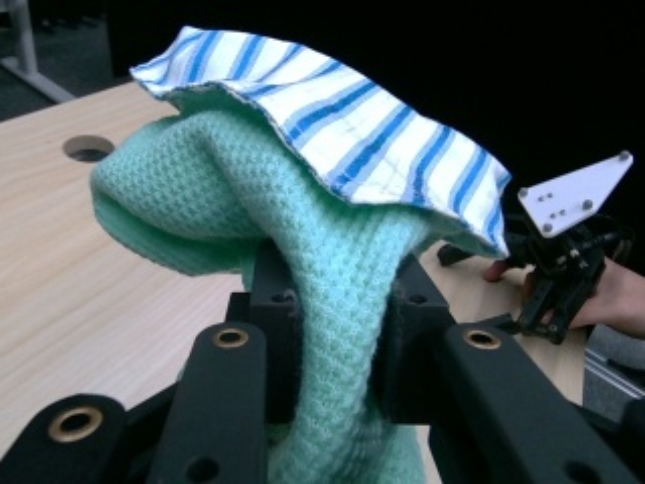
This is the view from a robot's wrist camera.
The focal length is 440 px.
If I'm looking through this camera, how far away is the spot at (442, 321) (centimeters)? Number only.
8.0

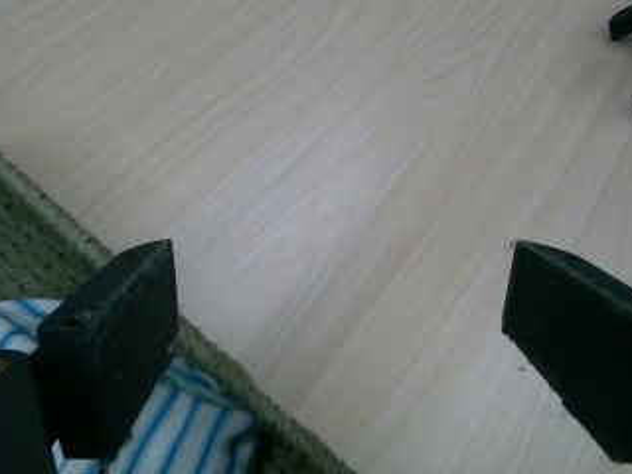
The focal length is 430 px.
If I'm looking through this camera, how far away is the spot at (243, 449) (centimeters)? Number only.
19.3

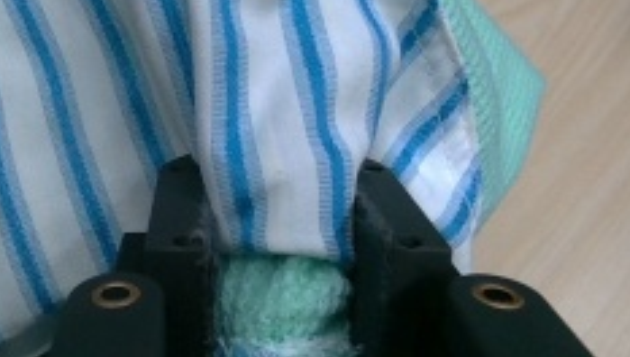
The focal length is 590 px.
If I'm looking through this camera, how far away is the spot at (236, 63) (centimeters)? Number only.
8.9

